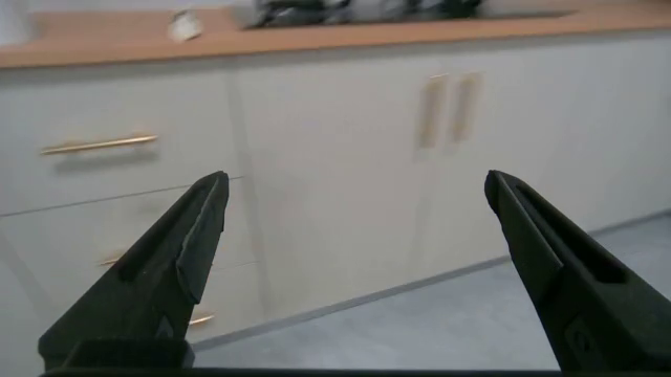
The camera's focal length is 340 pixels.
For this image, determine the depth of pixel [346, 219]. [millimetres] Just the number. 827
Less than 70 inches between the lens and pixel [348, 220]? Yes.
